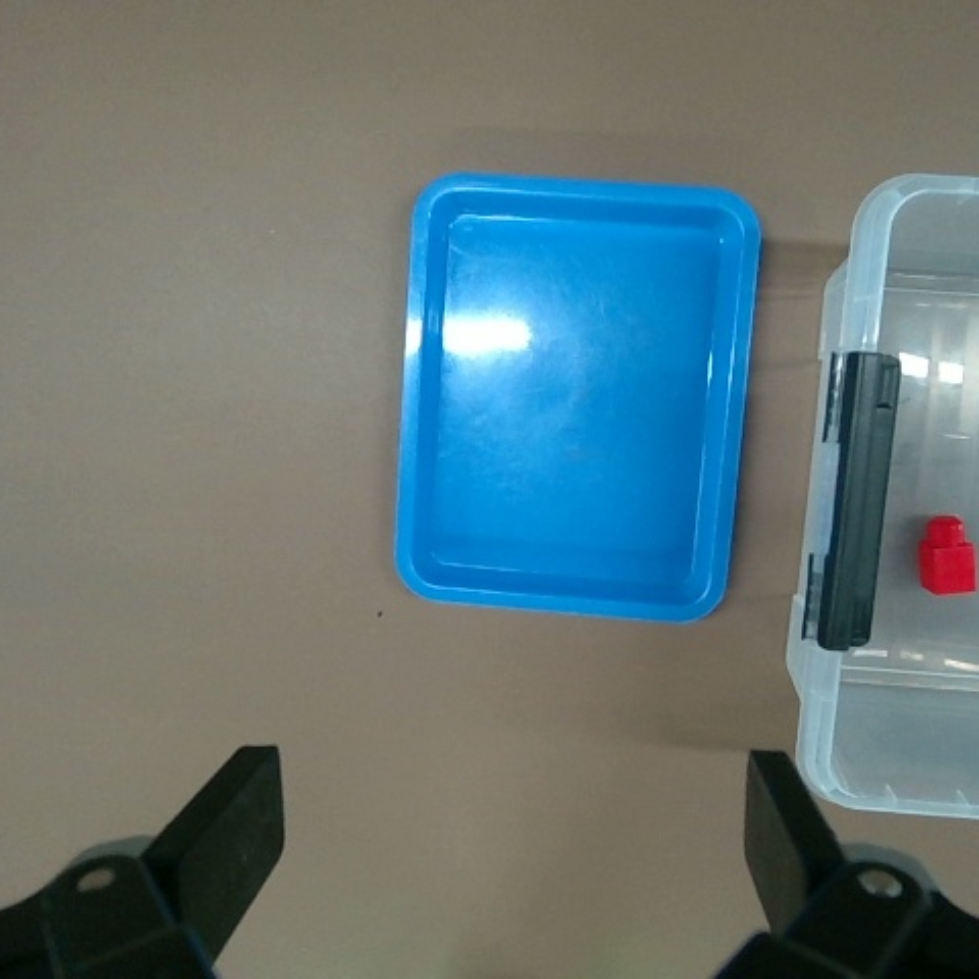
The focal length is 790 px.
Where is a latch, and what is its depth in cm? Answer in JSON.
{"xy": [847, 502], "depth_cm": 46.4}
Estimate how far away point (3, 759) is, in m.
0.70
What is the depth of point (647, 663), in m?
0.66
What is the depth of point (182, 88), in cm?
62.0
